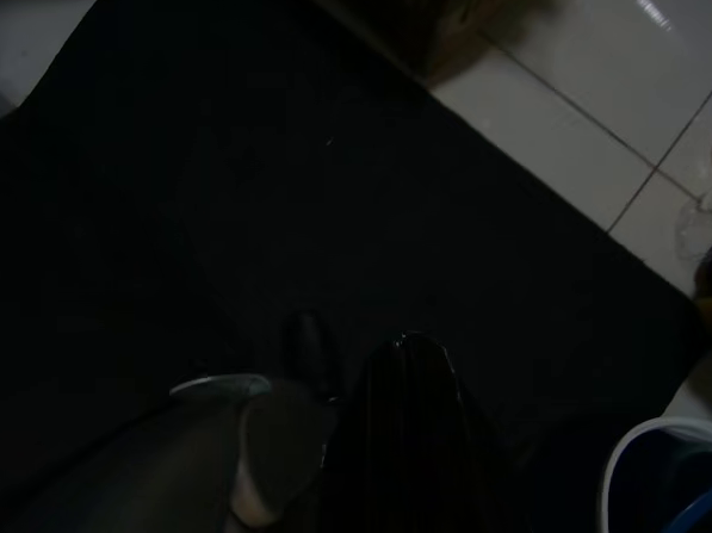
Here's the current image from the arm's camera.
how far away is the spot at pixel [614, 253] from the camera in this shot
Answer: The camera depth at the spot at pixel [614, 253] is 66.4 cm.
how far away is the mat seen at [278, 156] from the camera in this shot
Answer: The camera depth at the mat seen at [278, 156] is 64.9 cm.
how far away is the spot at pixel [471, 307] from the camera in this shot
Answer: The camera depth at the spot at pixel [471, 307] is 65.1 cm.
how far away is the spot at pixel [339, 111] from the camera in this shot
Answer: The camera depth at the spot at pixel [339, 111] is 65.4 cm.
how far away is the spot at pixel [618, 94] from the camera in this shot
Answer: The camera depth at the spot at pixel [618, 94] is 67.5 cm.
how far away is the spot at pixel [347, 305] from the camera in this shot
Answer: The camera depth at the spot at pixel [347, 305] is 64.1 cm.
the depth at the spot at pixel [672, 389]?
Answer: The depth of the spot at pixel [672, 389] is 65.8 cm.
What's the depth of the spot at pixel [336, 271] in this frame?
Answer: The spot at pixel [336, 271] is at a depth of 64.3 cm.
